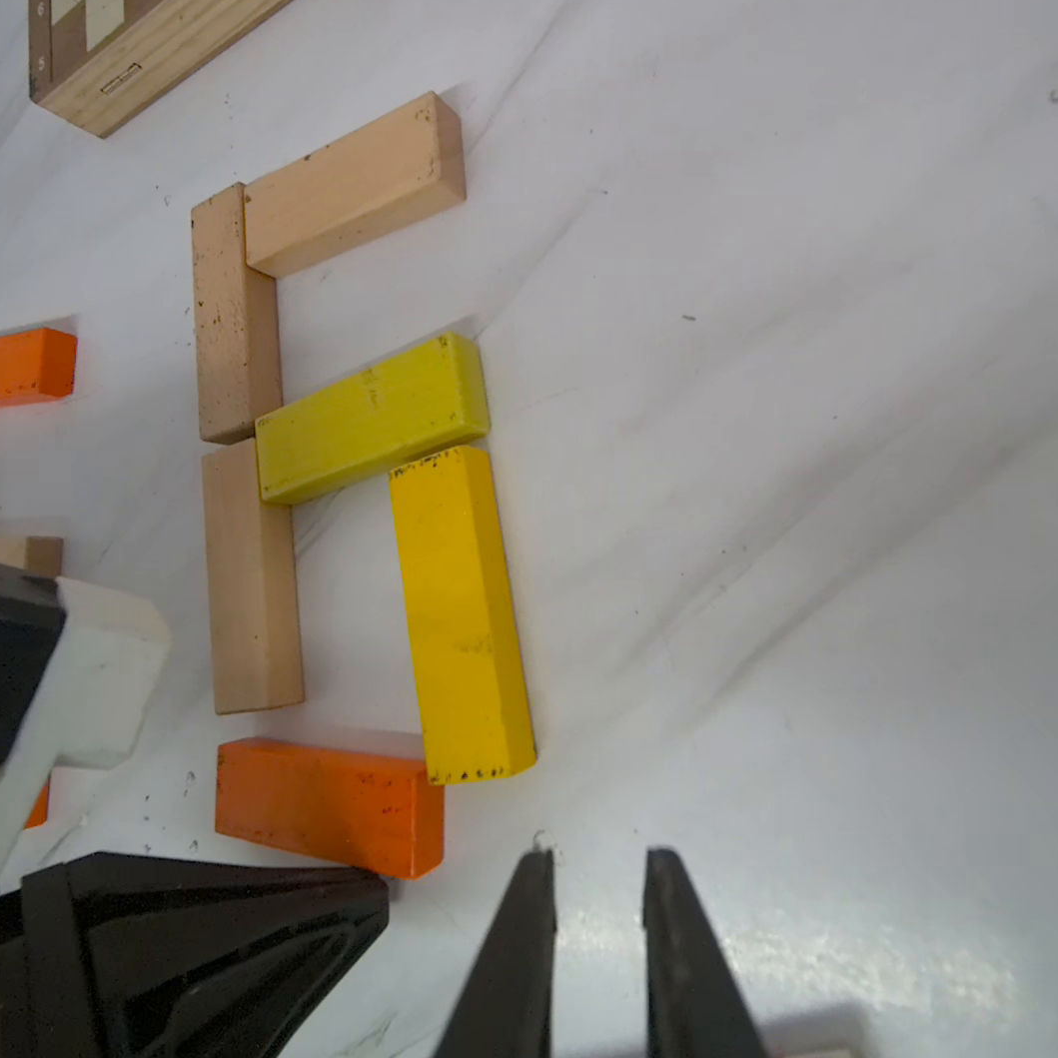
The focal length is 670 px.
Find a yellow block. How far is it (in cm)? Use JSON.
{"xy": [471, 685], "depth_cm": 19.4}
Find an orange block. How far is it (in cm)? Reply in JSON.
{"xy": [345, 806], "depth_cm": 21.0}
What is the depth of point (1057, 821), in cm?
14.3
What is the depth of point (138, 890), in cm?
16.0
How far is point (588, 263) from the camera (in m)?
0.202
